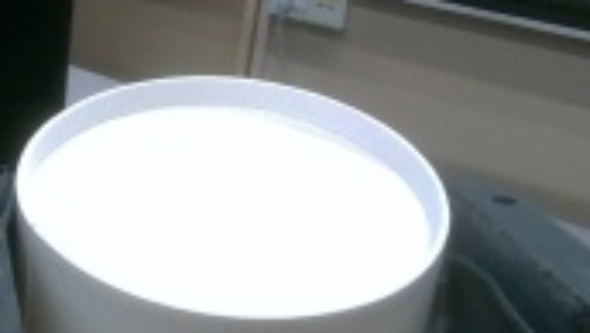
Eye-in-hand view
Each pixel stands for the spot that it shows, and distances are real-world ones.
direct distance point <8, 307>–point <365, 314>:
3.7 cm
point <351, 252> vs point <368, 159> nearer:
Point <351, 252>
depth gap the white cup @ <221, 190> vs point <94, 279>:
2.1 cm
